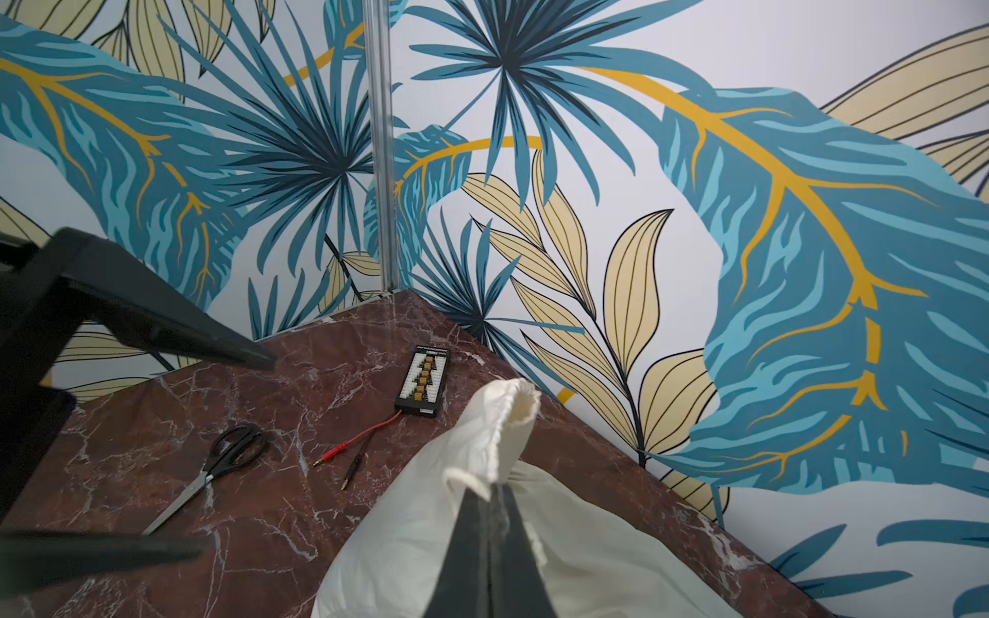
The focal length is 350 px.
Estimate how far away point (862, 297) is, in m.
0.320
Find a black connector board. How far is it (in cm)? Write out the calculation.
Position in the image: (426, 381)
Opposite edges: (404, 376), (442, 383)
Size in the image = sqrt((442 - 404)**2 + (383 - 376)**2) = 39 px
Physical size ~ 6.6 cm
Depth = focal length * physical size / size in the image = 350 * 6.6 / 39 = 59.2 cm
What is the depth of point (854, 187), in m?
0.304
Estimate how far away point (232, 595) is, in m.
0.350
